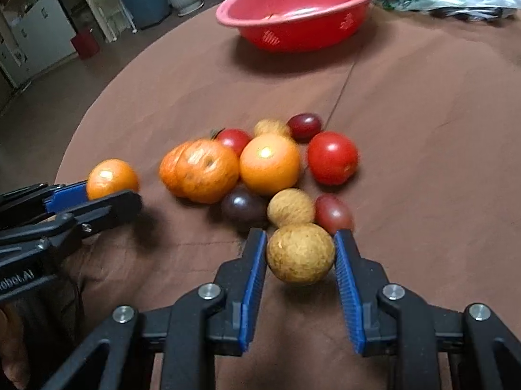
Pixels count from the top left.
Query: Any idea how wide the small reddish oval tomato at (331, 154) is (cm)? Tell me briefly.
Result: Just about 3.1 centimetres.
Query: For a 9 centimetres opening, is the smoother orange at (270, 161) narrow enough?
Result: yes
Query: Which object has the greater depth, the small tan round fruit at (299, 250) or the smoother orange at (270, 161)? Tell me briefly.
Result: The smoother orange, by depth.
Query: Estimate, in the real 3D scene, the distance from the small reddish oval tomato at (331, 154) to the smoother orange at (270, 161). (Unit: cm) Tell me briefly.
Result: Roughly 3.5 centimetres.
